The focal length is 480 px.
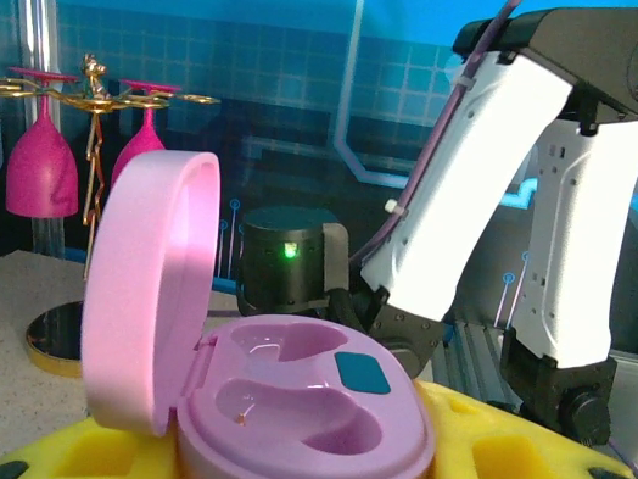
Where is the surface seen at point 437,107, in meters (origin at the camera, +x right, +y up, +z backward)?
(0.169, 0.188, -0.687)

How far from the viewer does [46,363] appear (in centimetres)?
50.4

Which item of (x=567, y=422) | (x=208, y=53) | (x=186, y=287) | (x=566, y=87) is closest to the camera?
(x=186, y=287)

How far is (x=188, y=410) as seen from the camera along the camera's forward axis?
0.215 feet

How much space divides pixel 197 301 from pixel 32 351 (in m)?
0.53

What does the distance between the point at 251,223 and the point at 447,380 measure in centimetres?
42.9

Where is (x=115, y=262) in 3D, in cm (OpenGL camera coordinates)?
(-2.3, -0.3, -5.2)

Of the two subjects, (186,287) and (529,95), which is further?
(529,95)

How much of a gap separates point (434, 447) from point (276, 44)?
0.71 metres

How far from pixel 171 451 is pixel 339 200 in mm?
694

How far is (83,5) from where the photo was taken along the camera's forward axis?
0.73 metres

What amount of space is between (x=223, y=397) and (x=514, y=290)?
0.74 m

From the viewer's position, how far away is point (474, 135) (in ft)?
1.00

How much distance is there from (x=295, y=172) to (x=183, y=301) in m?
0.67

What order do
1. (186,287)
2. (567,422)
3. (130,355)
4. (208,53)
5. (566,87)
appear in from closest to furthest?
(130,355)
(186,287)
(566,87)
(567,422)
(208,53)

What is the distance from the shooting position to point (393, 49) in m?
0.67

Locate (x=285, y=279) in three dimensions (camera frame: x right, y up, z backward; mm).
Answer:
(-22, -26, -307)

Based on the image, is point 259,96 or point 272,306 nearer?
point 272,306

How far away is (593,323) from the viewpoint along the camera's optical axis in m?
0.38

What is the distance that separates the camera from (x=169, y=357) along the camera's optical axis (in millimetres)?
74

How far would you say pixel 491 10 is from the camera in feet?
2.10

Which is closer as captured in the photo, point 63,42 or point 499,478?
point 499,478

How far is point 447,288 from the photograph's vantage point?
0.34m
